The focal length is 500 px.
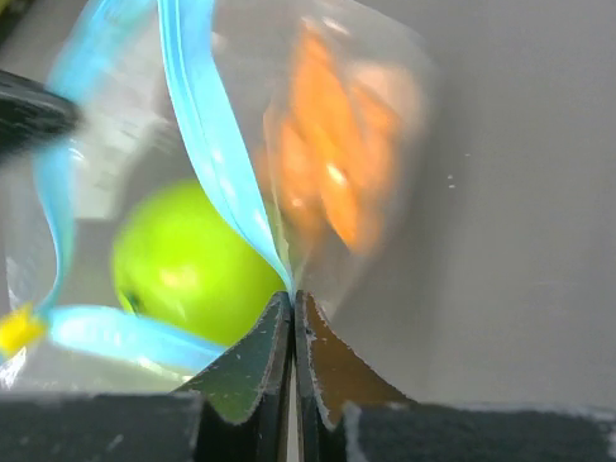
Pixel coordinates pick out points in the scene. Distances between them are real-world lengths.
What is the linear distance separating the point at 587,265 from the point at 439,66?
0.132 m

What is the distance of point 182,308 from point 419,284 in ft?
0.413

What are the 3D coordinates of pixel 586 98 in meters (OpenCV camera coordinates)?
(0.141, -0.067, 0.250)

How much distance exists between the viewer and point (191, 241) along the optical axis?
0.192 m

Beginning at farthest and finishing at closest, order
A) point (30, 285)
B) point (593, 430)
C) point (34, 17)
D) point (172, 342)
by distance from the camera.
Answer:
point (34, 17) → point (30, 285) → point (172, 342) → point (593, 430)

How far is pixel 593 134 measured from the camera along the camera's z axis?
245 millimetres

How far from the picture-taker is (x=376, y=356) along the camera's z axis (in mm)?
254

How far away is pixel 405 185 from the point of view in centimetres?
27.0

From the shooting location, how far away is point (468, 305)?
0.806ft

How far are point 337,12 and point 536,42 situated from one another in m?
0.118

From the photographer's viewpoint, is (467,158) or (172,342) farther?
(467,158)

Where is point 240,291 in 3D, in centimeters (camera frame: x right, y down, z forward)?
(-2.5, 2.3, 18.6)

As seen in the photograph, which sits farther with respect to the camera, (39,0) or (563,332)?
(39,0)

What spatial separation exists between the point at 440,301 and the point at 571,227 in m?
0.072

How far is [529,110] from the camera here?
0.258 meters

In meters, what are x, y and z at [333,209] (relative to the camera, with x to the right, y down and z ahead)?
(0.010, -0.009, 0.198)

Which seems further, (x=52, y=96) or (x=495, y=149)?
(x=495, y=149)

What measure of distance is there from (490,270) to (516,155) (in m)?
0.062

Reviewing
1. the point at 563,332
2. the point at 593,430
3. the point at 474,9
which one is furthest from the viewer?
the point at 474,9

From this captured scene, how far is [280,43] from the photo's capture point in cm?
31.0

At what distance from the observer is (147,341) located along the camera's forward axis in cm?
15.5

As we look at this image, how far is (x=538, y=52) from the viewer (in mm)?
263
